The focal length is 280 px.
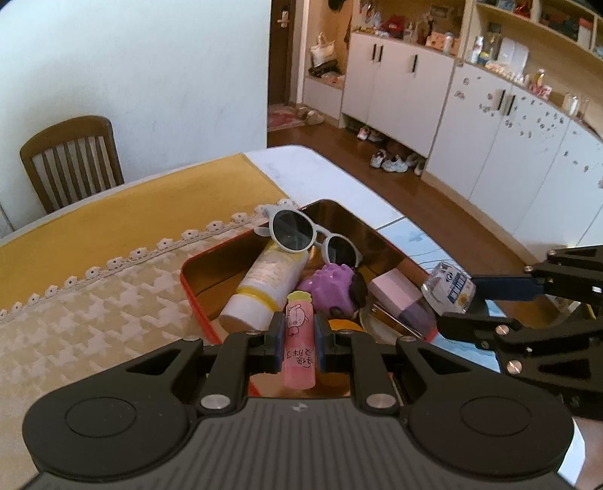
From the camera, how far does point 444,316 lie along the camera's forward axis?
0.485 feet

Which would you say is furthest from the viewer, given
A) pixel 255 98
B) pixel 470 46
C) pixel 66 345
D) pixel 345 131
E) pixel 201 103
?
pixel 345 131

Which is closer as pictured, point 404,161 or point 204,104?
point 204,104

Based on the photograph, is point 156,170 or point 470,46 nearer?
point 156,170

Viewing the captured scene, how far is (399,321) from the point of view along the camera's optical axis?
232 mm

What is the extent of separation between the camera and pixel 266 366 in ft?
0.320

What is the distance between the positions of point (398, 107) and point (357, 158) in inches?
20.64

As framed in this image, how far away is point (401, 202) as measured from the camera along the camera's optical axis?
1704 millimetres

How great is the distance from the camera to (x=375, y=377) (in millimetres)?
69

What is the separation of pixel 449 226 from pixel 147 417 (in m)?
1.817

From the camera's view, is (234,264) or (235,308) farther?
(234,264)

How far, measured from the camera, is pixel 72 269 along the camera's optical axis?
27.9 cm

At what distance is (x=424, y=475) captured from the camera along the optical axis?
0.110 ft

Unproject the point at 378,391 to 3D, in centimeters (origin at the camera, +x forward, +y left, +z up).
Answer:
(6.2, -2.0, -3.5)

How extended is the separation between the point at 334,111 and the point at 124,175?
206.1 centimetres

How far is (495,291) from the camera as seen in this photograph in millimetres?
154

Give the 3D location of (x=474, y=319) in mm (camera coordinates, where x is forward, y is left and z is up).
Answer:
(128, -94, -37)

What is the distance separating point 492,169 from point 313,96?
188.8 cm

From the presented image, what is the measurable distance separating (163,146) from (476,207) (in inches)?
72.36

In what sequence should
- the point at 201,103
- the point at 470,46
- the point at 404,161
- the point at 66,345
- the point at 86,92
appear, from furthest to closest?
1. the point at 404,161
2. the point at 470,46
3. the point at 201,103
4. the point at 86,92
5. the point at 66,345

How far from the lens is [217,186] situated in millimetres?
411

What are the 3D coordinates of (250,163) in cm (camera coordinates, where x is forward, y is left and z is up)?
(46.4, 8.4, 15.1)

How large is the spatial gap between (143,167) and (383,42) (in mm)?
1871
